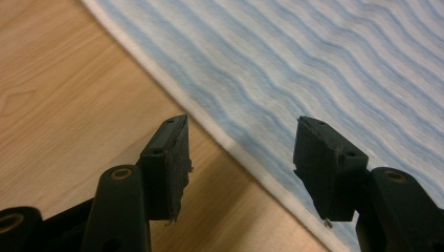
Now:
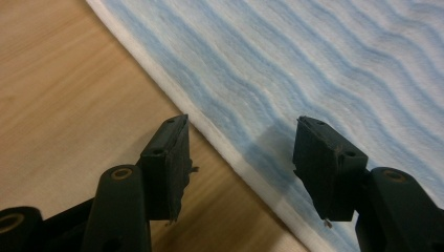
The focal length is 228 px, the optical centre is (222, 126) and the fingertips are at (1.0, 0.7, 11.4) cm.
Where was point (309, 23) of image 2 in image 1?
[275, 22]
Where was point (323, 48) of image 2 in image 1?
[286, 42]
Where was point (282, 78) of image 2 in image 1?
[253, 67]
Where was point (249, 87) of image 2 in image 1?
[226, 75]
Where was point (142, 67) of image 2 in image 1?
[139, 63]
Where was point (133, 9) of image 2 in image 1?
[129, 16]
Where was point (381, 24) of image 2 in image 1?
[335, 21]
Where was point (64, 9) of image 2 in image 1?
[73, 19]
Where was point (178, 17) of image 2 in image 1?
[167, 21]
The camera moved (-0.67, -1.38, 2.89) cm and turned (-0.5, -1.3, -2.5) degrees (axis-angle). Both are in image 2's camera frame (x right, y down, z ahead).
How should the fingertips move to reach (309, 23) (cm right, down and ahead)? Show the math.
Match in image 1: (275, 22)
Lens distortion: small
Without the rotation = (275, 22) rotated by (0.5, 1.3, 2.5) degrees = (285, 22)
Parallax in x = 285 - 309 = -24 px
Pixels from centre = 285 - 222 = 63 px
Depth = (focal length · move right - pixels from centre · move ahead) / parallax = (228 · (-0.67) - 63 · 2.89) / (-24) = (-152.76 - 182.07) / (-24) = -334.83 / (-24) = 14.0 cm
Right of the camera = (x - centre x) · depth / focal length = (309 - 222) · 14.0 / 228 = 5.3 cm
Down from the camera = (y - centre y) · depth / focal length = (23 - 126) · 14.0 / 228 = -6.3 cm
Offset = (right, down, depth) - fingertips = (5.3, -6.3, 14.0) - (1.0, 0.7, 11.4) = (4.3, -7.0, 2.6) cm
If I closed now, would that point be between the fingertips? no
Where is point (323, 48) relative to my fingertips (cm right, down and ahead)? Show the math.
Match in image 1: (286, 42)
Lens distortion: small
Without the rotation = (286, 42) rotated by (0.5, 1.3, 2.5) degrees = (296, 42)
Parallax in x = 296 - 323 = -27 px
Pixels from centre = 296 - 222 = 74 px
Depth = (focal length · move right - pixels from centre · move ahead) / parallax = (228 · (-0.67) - 74 · 2.89) / (-27) = (-152.76 - 213.86) / (-27) = -366.62 / (-27) = 13.6 cm
Right of the camera = (x - centre x) · depth / focal length = (323 - 222) · 13.6 / 228 = 6.0 cm
Down from the camera = (y - centre y) · depth / focal length = (48 - 126) · 13.6 / 228 = -4.7 cm
Offset = (right, down, depth) - fingertips = (6.0, -4.7, 13.6) - (1.0, 0.7, 11.4) = (5.0, -5.4, 2.2) cm
If I closed now, would that point be between the fingertips? no
